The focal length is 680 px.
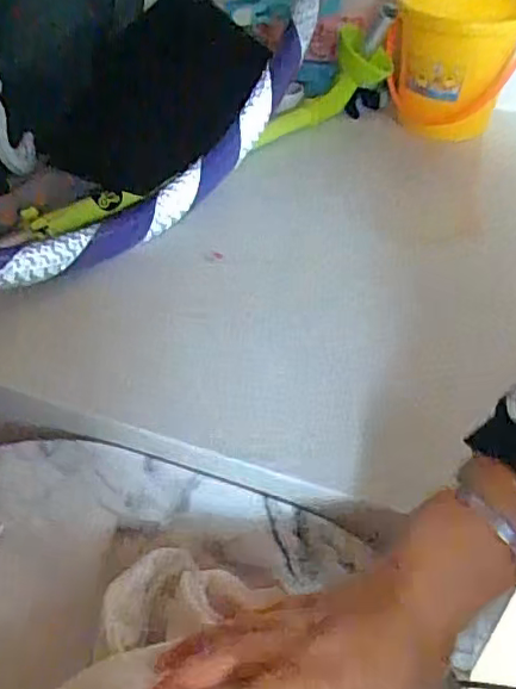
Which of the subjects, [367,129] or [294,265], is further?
[294,265]

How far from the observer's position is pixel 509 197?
1.027 m

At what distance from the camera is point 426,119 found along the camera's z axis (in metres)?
0.871

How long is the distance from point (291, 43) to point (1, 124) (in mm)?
364

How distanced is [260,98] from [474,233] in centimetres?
45.4

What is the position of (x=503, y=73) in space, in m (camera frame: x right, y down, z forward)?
(0.299, -0.330, 0.831)

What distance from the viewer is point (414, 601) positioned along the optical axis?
0.352m

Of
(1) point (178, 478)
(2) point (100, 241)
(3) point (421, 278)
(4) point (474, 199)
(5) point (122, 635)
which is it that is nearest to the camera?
(5) point (122, 635)

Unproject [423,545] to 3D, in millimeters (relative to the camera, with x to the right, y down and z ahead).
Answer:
(86, 104, 358)

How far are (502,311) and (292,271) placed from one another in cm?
43.0

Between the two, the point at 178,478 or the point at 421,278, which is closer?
the point at 178,478

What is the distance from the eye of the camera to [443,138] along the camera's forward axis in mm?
877

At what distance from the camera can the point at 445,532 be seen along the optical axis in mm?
358

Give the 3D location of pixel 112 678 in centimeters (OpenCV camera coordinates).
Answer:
(-8.0, 18.3, 37.6)

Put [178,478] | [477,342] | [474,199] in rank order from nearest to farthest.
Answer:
[178,478], [474,199], [477,342]

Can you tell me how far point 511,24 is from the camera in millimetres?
785

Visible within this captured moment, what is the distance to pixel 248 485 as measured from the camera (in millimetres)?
489

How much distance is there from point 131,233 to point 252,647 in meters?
0.428

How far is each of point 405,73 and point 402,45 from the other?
4.0 centimetres

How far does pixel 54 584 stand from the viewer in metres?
0.513

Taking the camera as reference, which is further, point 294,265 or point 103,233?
point 294,265

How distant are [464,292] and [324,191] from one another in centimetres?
35.9

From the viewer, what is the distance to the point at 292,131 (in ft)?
2.866
